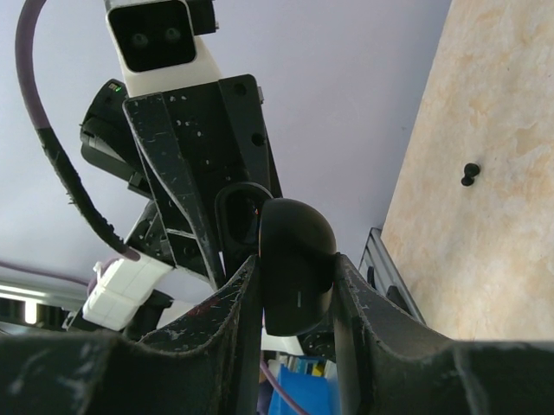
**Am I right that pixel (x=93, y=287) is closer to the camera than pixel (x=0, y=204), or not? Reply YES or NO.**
YES

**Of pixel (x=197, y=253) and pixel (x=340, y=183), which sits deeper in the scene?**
Pixel (x=340, y=183)

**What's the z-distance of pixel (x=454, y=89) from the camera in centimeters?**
50.4cm

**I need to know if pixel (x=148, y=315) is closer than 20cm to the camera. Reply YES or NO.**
NO

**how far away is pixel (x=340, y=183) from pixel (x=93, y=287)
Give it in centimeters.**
46.5cm

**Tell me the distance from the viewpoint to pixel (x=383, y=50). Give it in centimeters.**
65.4cm

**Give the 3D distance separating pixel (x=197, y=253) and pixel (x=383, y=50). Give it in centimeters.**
57.7cm

